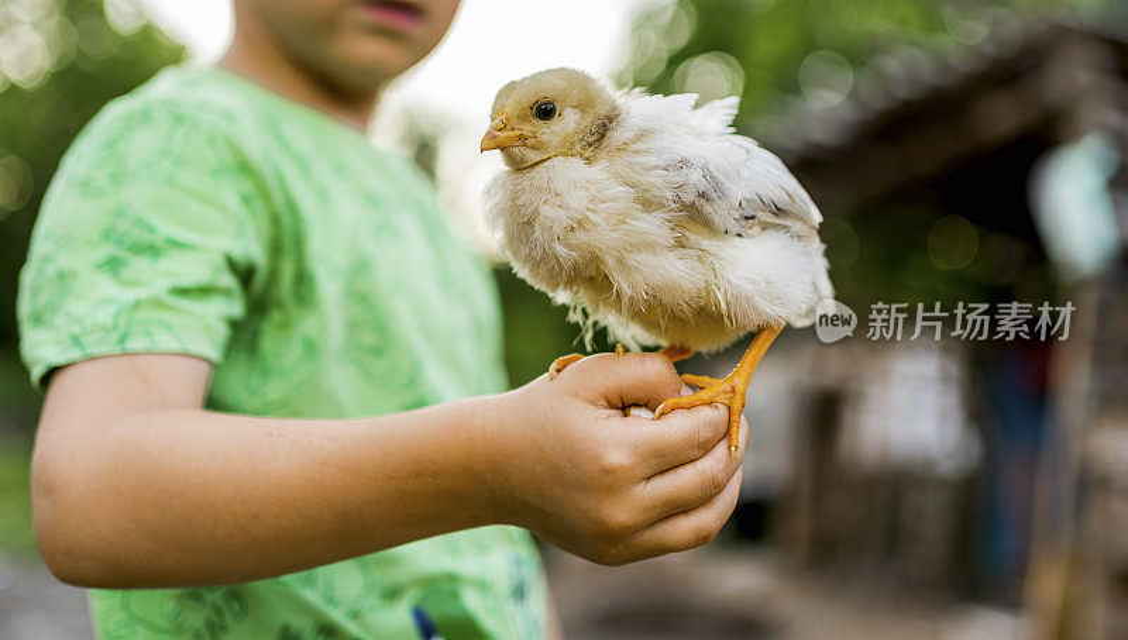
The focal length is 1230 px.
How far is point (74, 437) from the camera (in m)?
0.41
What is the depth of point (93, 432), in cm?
40.9
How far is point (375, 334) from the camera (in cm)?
55.2
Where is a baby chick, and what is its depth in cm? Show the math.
Pixel: (653, 222)
Endpoints: (495, 106), (808, 323)
Apparent size = √((808 - 495)² + (323 - 106)²) = 381 px
Physical size ≈ 13.5 cm
Distance = focal length · physical size / apparent size = 1230 · 13.5 / 381 = 43.6 cm
